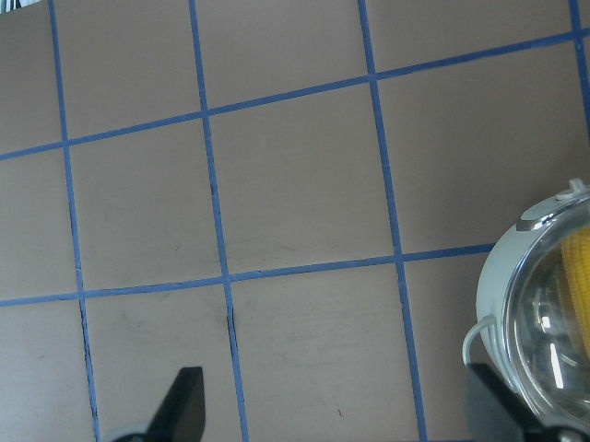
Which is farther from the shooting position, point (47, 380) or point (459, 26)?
point (47, 380)

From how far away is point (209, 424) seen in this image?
0.60 meters

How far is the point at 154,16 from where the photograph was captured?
0.63m

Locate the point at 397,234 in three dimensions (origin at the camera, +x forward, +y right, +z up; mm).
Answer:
(547, 127, -18)

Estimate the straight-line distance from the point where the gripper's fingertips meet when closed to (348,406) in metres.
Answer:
0.44

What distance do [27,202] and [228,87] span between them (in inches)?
14.92

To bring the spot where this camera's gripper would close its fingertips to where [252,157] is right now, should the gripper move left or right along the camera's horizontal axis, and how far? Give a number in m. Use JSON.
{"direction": "left", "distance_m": 0.077}

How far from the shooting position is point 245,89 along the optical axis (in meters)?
0.60

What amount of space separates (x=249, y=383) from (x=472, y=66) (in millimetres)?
509

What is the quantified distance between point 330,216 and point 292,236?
0.06m

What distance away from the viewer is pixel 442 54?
1.762ft

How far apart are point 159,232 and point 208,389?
0.24 metres

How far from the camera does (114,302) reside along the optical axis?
0.64 meters

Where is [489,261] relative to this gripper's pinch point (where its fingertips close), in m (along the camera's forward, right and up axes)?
(0.319, 0.202, 0.012)

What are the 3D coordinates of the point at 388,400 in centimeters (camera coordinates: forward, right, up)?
(54.7, 11.5, -23.1)

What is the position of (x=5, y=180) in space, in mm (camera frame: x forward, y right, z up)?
(690, -476, 65)

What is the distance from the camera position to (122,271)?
640mm

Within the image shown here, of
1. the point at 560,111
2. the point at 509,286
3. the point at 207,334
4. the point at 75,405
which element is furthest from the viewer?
the point at 75,405

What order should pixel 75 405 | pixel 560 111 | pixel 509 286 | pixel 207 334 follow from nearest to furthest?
pixel 509 286, pixel 560 111, pixel 207 334, pixel 75 405

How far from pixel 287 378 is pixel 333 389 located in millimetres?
64

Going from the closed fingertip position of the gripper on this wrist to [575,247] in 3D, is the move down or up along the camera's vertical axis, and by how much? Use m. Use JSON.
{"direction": "up", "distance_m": 0.032}

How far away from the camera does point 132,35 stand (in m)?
0.64

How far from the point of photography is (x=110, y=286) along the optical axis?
64.4 centimetres

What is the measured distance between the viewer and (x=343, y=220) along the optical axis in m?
0.56

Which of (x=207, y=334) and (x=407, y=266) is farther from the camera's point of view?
(x=207, y=334)

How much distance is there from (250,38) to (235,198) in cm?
22.5

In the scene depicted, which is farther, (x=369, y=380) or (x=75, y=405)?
(x=75, y=405)
